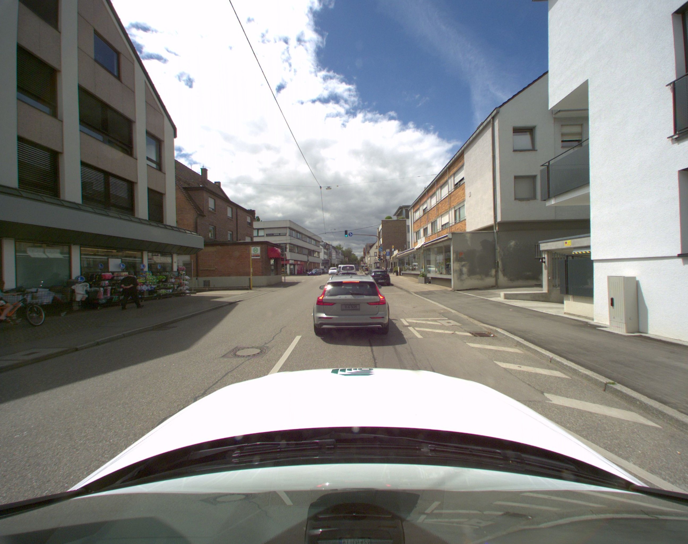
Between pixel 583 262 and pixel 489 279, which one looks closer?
pixel 583 262

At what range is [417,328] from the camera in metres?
6.92

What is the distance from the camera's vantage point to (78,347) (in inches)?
232

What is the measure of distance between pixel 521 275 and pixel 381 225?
39.5 meters

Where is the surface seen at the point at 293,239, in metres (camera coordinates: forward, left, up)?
(59.71, 12.92, 7.12)

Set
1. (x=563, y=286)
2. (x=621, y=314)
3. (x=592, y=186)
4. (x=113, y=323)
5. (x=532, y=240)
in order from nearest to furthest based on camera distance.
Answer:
1. (x=621, y=314)
2. (x=592, y=186)
3. (x=563, y=286)
4. (x=113, y=323)
5. (x=532, y=240)

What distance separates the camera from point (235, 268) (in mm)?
24614

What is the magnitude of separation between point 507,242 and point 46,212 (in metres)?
20.2

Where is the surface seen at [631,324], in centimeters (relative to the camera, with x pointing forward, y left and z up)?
(559, -614, -117)

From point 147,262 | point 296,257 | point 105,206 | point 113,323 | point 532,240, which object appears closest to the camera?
point 113,323

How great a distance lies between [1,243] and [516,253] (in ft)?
71.4

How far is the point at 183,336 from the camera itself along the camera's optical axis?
6.72 metres

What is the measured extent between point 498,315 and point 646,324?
310 centimetres

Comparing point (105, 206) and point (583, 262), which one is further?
point (105, 206)

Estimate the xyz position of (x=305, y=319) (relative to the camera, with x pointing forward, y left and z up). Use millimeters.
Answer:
(8499, 1438, -1593)

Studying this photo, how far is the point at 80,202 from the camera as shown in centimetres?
1031

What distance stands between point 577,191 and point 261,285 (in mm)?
22950

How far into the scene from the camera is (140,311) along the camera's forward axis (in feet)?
33.9

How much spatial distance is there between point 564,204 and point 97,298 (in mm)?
17089

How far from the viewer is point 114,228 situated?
34.8 feet

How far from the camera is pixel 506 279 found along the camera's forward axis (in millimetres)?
15069

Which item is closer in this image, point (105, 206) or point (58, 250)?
point (58, 250)

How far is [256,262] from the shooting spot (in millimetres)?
24534
